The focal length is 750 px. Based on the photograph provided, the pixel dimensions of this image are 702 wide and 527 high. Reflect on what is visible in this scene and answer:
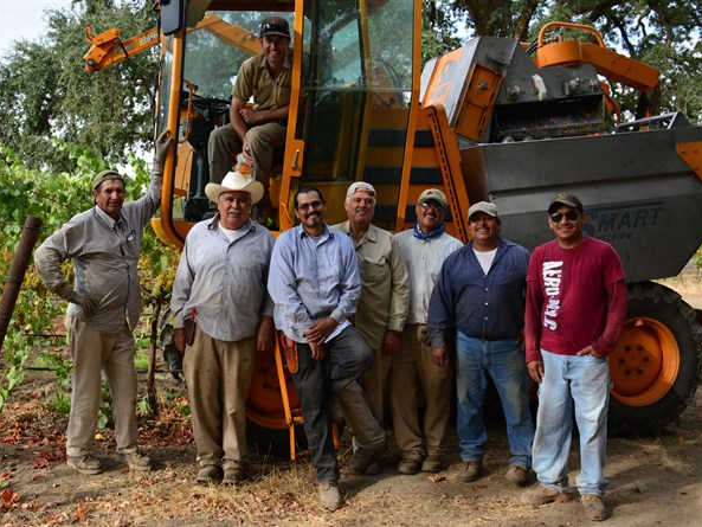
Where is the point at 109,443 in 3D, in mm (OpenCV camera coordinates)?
(-1785, 1330, 5530)

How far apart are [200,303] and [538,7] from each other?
13.8 meters

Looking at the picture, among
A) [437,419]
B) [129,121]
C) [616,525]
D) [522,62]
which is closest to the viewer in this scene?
[616,525]

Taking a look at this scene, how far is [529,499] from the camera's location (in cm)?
437

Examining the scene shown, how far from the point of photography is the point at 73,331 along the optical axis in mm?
4768

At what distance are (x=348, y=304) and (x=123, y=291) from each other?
152 cm

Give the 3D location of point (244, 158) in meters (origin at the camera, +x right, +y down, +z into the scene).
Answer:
(-0.70, -0.69, 4.91)

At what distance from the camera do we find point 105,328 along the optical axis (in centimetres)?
480

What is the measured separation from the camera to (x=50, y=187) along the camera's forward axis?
653cm

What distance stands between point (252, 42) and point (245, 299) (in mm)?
2115

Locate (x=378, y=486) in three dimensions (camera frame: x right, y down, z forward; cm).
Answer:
(17, 138, 463)

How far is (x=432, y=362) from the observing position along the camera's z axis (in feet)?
15.7

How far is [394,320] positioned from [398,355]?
0.32 metres

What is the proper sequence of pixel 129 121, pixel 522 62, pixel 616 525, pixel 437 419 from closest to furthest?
pixel 616 525 → pixel 437 419 → pixel 522 62 → pixel 129 121

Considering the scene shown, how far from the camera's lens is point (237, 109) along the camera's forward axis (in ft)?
16.3

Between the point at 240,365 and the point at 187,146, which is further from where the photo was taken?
the point at 187,146

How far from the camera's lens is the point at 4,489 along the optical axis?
14.8 feet

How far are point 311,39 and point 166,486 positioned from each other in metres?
2.95

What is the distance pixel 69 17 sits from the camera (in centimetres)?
2088

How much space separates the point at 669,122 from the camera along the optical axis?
5.82 meters

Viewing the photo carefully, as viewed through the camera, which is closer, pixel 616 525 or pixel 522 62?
pixel 616 525

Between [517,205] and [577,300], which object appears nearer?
[577,300]

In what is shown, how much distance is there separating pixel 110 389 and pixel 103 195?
50.8 inches
